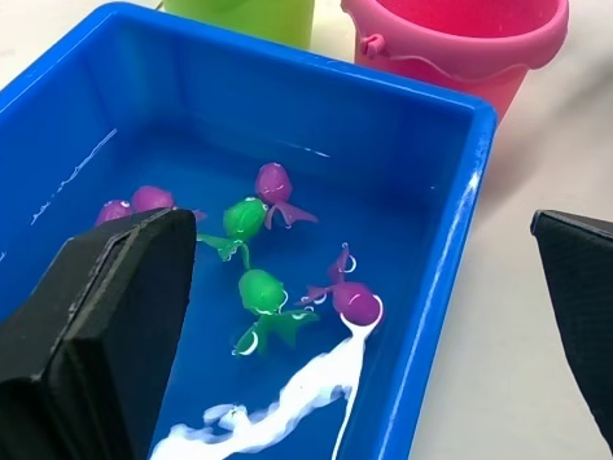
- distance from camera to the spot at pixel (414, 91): 8.8 inches
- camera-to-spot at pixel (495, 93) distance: 10.0 inches
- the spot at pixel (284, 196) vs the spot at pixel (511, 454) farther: the spot at pixel (284, 196)
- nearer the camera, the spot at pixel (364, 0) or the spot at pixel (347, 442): the spot at pixel (347, 442)
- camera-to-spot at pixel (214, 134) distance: 11.1 inches
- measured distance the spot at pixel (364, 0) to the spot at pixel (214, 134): 4.1 inches
